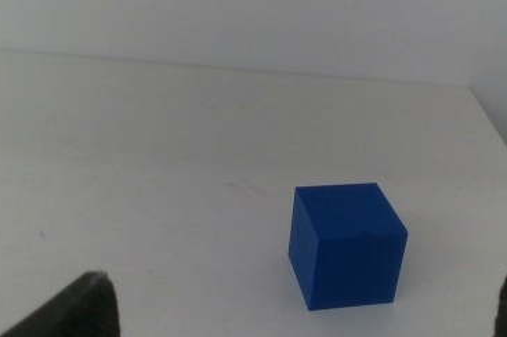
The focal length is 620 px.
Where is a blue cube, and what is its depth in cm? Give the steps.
Pixel: (347, 229)
Edges: (344, 186), (352, 305)
Size in pixels = √((352 - 344)² + (305 - 186)²) = 119 px
Real size ≈ 6.8 cm
Depth = focal length · real size / size in pixels = 620 · 6.8 / 119 = 35.4 cm
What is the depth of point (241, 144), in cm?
50.7
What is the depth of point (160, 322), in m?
0.332
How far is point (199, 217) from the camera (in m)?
0.415
